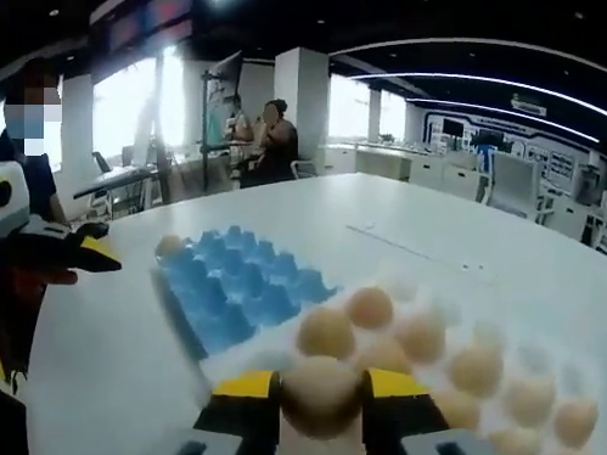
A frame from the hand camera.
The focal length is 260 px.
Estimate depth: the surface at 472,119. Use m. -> 5.33
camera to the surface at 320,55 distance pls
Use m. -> 4.04
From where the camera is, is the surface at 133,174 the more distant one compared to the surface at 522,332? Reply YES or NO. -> YES
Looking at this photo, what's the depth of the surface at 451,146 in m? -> 5.11
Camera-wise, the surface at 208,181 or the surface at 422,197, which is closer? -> surface at 422,197
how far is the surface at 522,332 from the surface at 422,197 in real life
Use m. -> 0.67
